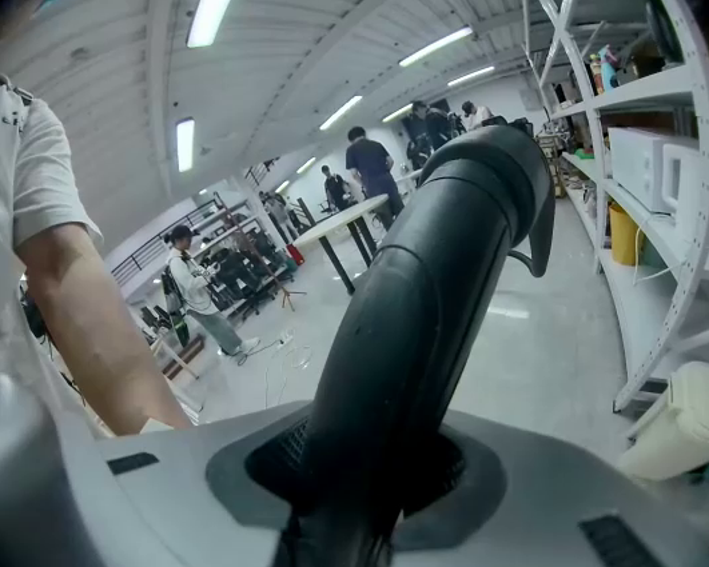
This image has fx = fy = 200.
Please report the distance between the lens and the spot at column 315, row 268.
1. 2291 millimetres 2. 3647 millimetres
2
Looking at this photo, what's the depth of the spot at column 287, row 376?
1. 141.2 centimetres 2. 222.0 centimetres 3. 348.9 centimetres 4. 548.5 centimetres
1
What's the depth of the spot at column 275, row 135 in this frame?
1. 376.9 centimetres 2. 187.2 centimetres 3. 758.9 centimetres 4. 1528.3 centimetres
1
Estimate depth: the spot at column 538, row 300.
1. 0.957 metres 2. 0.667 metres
1
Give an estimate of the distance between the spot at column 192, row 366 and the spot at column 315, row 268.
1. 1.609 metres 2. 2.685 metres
2
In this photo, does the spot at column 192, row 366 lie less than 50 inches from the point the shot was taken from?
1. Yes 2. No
2
